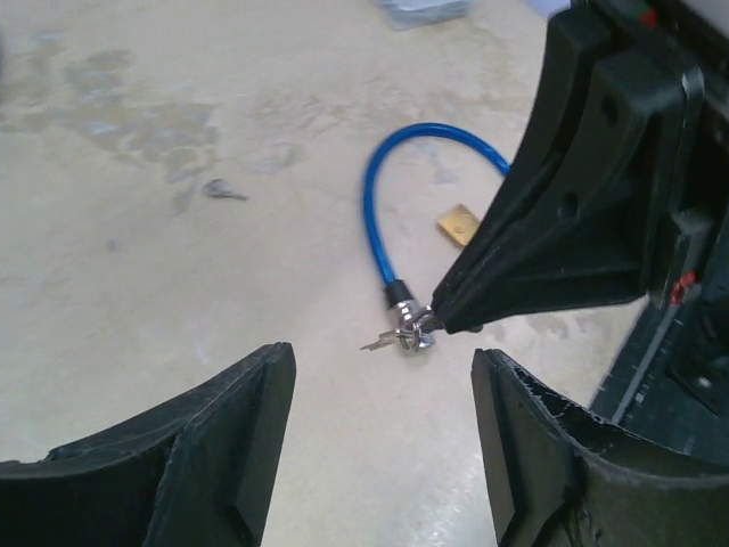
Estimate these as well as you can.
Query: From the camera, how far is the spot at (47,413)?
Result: The picture puts the spot at (47,413) at a depth of 12.7 inches.
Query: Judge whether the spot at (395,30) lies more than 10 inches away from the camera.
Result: Yes.
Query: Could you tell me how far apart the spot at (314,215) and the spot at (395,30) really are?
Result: The Euclidean distance from the spot at (314,215) to the spot at (395,30) measures 11.1 inches.
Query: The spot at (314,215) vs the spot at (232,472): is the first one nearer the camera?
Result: No.
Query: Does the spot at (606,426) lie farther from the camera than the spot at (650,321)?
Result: No.
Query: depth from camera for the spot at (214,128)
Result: The range from the camera to the spot at (214,128) is 17.6 inches.
